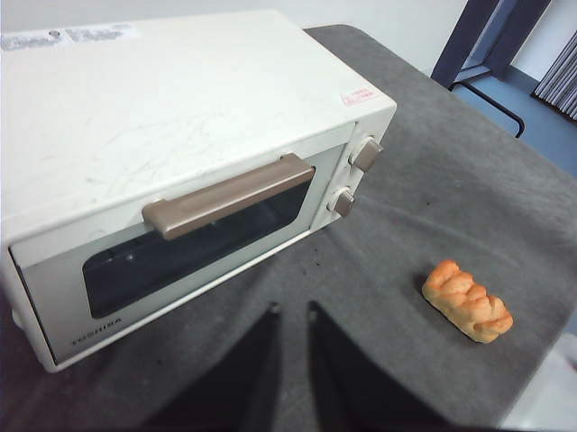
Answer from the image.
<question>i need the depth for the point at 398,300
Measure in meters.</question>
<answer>The camera sees the point at 398,300 at a depth of 0.512 meters.</answer>
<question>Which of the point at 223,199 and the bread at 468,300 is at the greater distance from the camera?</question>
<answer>Between the point at 223,199 and the bread at 468,300, the one lying at greater depth is the bread at 468,300.</answer>
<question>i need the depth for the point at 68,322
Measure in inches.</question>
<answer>The point at 68,322 has a depth from the camera of 12.0 inches.</answer>
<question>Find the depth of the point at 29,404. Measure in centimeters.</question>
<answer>The distance between the lens and the point at 29,404 is 34.1 centimeters.</answer>
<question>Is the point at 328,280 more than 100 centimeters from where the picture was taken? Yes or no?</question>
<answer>No</answer>
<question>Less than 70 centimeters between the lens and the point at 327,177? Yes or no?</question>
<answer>Yes</answer>
